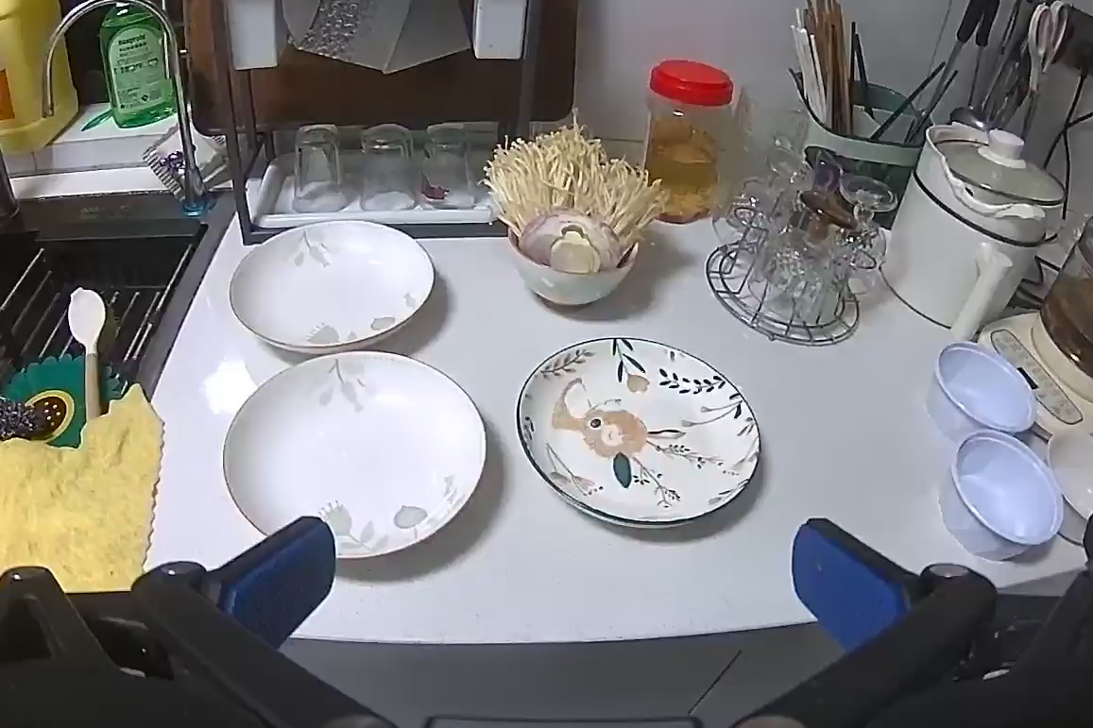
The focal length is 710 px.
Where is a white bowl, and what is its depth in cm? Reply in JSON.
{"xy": [999, 499], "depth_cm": 53.2}
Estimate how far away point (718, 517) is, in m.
0.499
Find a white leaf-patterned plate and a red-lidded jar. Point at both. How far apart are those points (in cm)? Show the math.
White leaf-patterned plate: pixel (312, 289), depth ≈ 62.4 cm
Red-lidded jar: pixel (690, 97), depth ≈ 70.2 cm
Offset across the image ≈ 42.2 cm
Depth offset = 70.2 − 62.4 = 7.8 cm
Distance = √(offset across the image² + depth offset²) = √(42.2² + 7.8²) = 42.9 cm
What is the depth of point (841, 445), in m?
0.566
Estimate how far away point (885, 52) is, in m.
0.761
